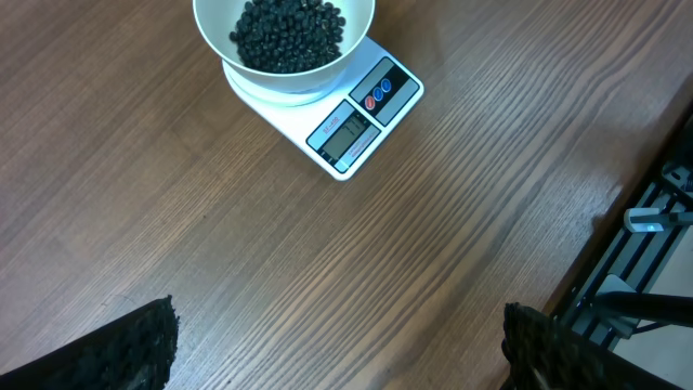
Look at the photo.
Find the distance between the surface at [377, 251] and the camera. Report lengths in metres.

0.378 m

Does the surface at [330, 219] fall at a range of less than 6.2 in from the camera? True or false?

False

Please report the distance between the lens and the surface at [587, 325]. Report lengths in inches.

14.3 in

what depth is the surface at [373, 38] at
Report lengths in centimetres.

43.0 cm

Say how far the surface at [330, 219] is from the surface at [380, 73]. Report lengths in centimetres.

17.4 cm

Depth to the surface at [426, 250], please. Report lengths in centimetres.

38.0 cm

